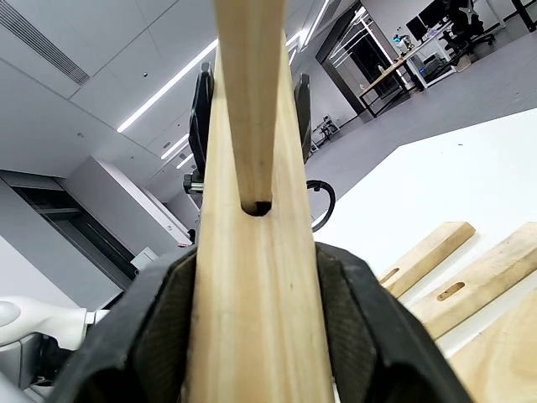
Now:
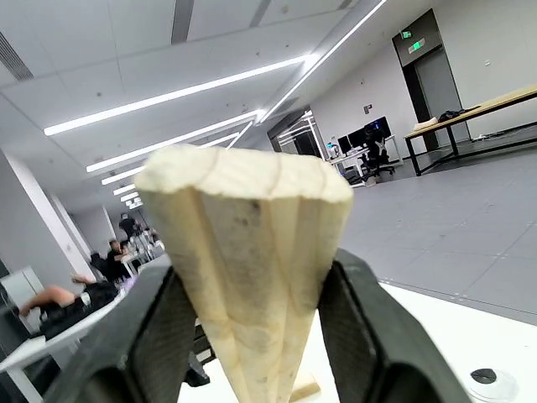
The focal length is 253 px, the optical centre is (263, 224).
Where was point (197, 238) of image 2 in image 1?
moved
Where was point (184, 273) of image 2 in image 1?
on the gripper
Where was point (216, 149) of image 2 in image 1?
moved
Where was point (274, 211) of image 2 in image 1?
moved
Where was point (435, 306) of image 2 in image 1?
out of view
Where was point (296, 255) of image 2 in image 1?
moved
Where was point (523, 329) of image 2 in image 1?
out of view
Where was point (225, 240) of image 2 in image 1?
moved
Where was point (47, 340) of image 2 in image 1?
hidden
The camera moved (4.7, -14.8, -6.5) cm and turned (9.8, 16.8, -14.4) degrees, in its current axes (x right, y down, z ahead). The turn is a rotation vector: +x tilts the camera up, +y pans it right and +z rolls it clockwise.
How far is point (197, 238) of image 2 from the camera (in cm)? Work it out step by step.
Match in image 1: it moved, so can't triangulate
Depth ≈ 6.2 cm
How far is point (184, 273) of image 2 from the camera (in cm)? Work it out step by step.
Match in image 1: it moves with the camera, so can't triangulate
Depth ≈ 7.1 cm
